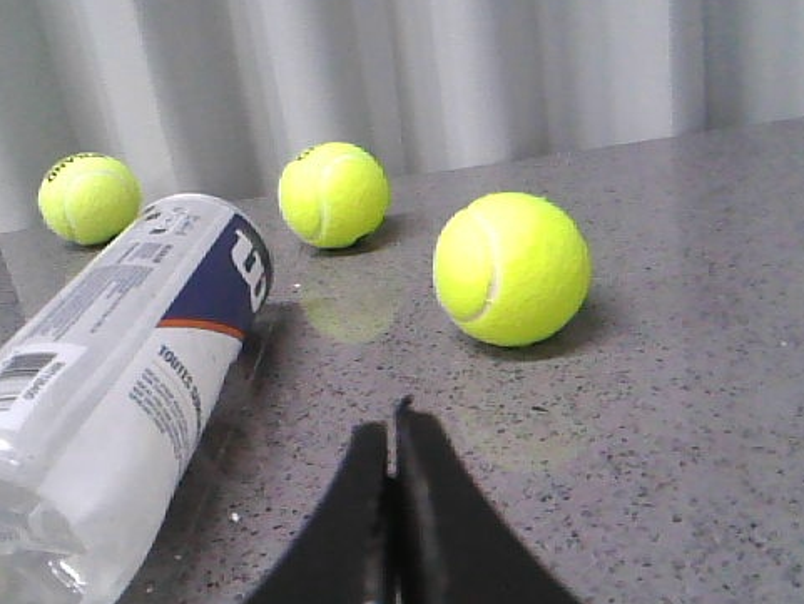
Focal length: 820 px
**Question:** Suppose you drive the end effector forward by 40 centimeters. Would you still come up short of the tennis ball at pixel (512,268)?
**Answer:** No

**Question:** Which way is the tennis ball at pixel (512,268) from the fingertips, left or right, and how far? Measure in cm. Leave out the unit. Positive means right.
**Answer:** 4.8

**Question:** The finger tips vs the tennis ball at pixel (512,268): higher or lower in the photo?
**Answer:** Lower

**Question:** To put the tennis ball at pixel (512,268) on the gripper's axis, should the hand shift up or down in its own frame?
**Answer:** down

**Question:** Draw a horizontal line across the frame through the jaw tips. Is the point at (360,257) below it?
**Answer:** No

